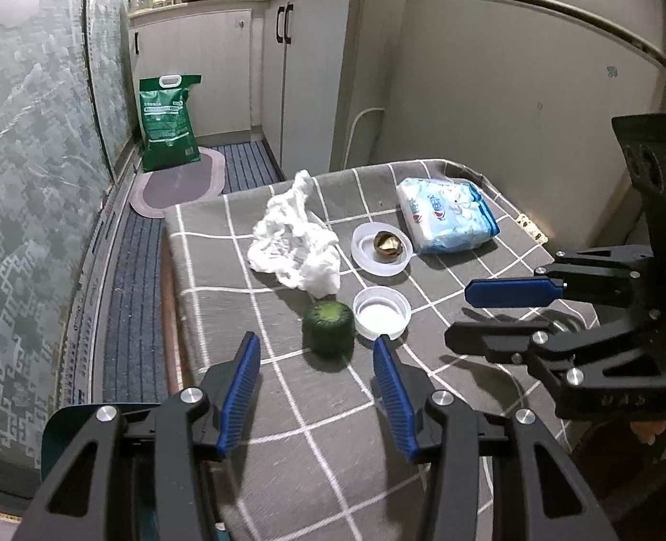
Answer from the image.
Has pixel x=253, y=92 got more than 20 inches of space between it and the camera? Yes
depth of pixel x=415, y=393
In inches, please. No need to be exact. About 3 inches
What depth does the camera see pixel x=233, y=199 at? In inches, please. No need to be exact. About 7 inches
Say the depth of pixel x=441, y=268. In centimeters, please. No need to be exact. About 19 centimeters
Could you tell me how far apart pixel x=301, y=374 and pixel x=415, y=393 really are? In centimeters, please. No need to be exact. About 6 centimeters
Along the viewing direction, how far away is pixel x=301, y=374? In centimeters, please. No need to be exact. About 13 centimeters
